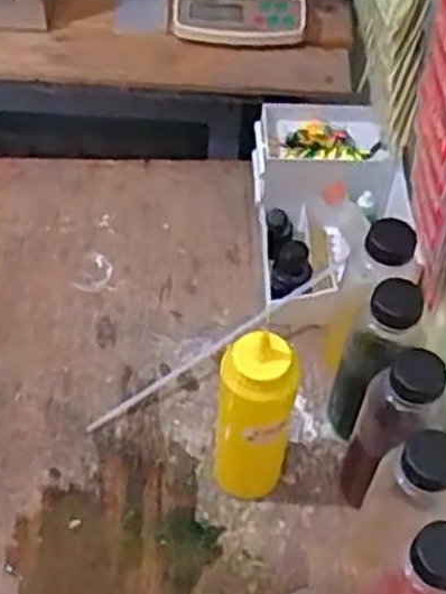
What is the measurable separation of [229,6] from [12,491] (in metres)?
0.614

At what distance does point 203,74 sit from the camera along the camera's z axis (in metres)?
0.972

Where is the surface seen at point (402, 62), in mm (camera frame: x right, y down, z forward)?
(160, -209, 737)

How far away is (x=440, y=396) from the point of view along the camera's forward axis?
1.990 ft

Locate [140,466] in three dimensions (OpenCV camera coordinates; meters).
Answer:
(-0.074, 0.154, 0.755)

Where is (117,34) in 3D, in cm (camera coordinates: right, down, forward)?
(-12.8, -31.7, 101.2)

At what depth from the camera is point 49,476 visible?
2.420ft

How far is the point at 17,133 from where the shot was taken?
5.042 ft

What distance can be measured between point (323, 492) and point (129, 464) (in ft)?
0.580

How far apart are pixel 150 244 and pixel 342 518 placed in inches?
14.53

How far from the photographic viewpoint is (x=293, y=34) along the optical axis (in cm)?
100.2

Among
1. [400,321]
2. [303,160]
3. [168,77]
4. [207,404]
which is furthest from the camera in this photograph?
[168,77]

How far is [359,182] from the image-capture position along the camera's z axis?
2.793ft

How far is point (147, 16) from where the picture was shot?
1031 millimetres

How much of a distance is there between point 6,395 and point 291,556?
30.7 cm

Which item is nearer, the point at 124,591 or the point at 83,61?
the point at 124,591

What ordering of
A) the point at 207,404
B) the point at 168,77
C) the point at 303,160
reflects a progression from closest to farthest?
1. the point at 207,404
2. the point at 303,160
3. the point at 168,77

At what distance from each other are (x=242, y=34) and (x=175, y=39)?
0.083 meters

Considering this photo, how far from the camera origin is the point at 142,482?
74.7 cm

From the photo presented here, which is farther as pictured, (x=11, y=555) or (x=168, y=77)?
(x=168, y=77)

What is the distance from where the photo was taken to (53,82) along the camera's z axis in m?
0.970

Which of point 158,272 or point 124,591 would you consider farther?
point 158,272

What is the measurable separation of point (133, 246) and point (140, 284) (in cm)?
5.7
